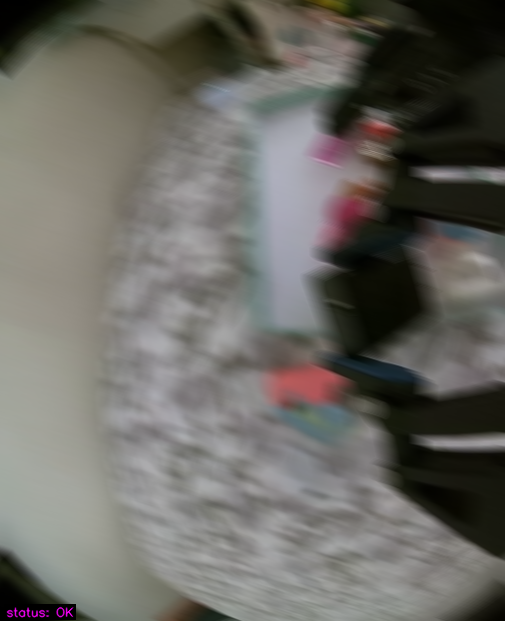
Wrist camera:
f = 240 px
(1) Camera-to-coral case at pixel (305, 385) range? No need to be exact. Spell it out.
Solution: eight inches
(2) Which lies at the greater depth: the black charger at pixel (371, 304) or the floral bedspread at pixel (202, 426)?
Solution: the floral bedspread
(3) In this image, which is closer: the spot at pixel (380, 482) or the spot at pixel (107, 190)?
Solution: the spot at pixel (380, 482)
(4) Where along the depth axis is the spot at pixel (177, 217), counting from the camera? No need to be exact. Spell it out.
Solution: eleven inches
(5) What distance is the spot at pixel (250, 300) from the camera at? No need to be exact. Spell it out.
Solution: nine inches
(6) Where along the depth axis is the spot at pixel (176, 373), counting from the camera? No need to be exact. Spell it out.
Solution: eleven inches
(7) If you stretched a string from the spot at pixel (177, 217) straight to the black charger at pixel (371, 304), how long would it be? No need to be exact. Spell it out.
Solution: eleven inches
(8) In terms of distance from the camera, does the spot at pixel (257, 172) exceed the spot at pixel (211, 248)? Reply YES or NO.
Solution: NO
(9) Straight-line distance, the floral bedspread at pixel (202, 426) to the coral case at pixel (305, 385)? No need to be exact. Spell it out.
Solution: six inches
